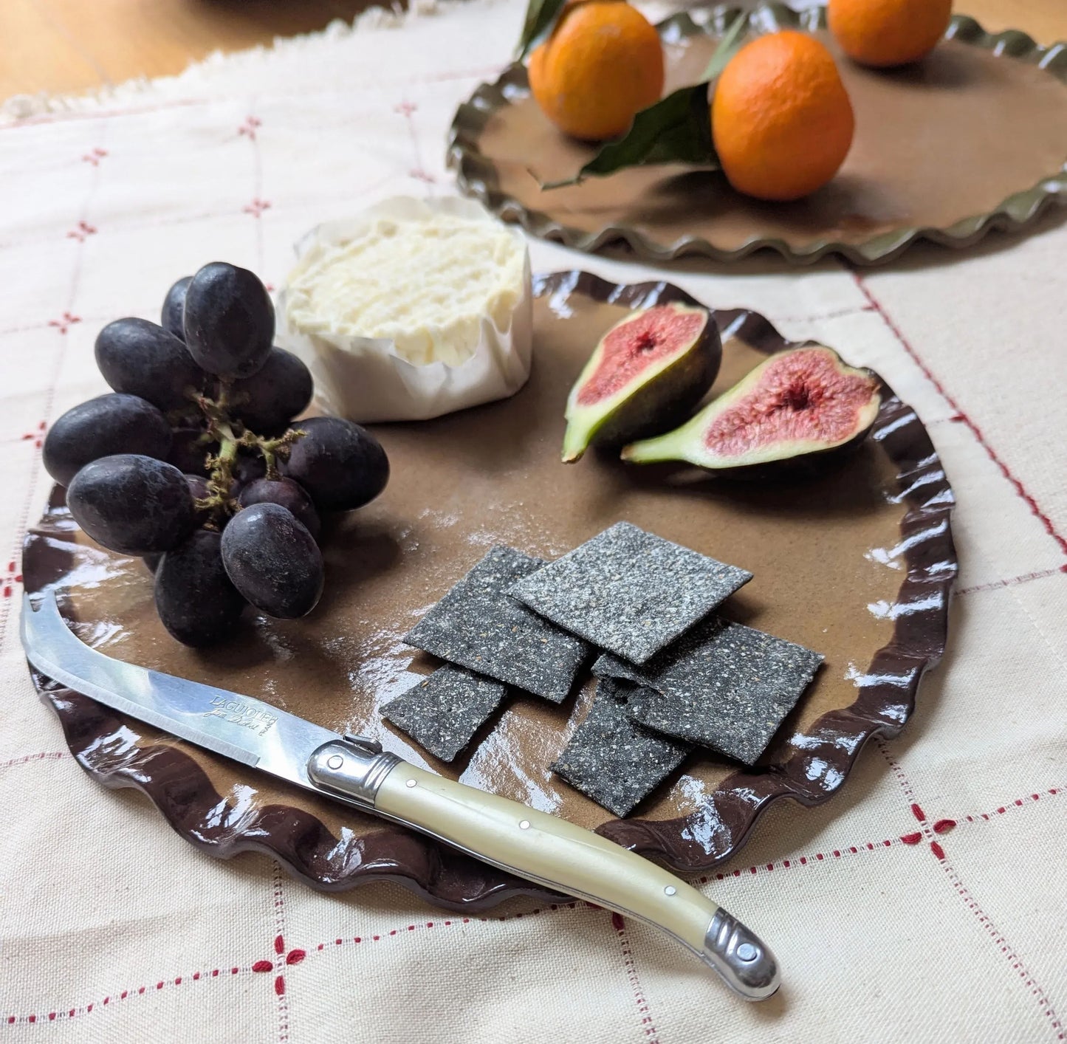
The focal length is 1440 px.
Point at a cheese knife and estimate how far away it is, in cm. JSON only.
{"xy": [405, 799], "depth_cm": 35.4}
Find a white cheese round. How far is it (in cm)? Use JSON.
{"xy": [412, 311], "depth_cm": 46.7}
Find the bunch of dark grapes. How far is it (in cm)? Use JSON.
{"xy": [210, 456], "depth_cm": 41.9}
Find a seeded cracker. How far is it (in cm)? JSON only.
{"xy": [630, 591], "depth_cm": 39.5}
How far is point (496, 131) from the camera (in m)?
0.632
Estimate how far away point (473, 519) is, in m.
0.442
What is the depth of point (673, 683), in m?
0.375
